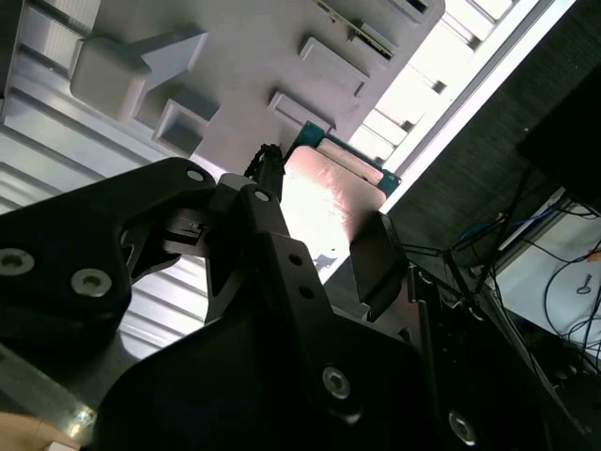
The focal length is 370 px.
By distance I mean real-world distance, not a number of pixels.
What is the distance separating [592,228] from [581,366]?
85.2 centimetres

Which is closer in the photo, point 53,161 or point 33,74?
point 33,74

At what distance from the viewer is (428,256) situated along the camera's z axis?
130.9 centimetres

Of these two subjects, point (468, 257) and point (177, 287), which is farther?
point (468, 257)

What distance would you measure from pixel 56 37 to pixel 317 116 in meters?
0.217

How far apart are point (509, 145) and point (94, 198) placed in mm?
1346

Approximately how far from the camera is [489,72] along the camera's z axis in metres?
0.298

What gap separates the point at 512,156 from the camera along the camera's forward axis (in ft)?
3.970

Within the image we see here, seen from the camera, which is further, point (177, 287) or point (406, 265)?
point (177, 287)

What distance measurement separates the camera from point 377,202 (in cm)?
15.1

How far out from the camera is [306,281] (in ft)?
0.278

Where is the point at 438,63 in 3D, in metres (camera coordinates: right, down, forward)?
(0.111, -0.127, 0.296)

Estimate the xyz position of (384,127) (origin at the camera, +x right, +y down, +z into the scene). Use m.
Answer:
(0.075, -0.083, 0.325)

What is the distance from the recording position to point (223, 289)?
0.101m

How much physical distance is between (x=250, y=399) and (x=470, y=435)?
41 mm

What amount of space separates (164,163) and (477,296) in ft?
3.744

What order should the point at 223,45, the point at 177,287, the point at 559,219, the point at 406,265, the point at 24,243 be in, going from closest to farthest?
the point at 24,243, the point at 406,265, the point at 223,45, the point at 177,287, the point at 559,219

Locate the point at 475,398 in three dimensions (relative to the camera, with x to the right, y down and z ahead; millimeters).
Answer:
(37, 37, 77)

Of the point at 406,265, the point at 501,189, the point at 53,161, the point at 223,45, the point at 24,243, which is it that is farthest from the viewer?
the point at 501,189

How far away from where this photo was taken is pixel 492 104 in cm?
112.1

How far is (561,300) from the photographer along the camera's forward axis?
1365 millimetres

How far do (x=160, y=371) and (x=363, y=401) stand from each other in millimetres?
35

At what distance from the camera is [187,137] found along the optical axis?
1.026 ft
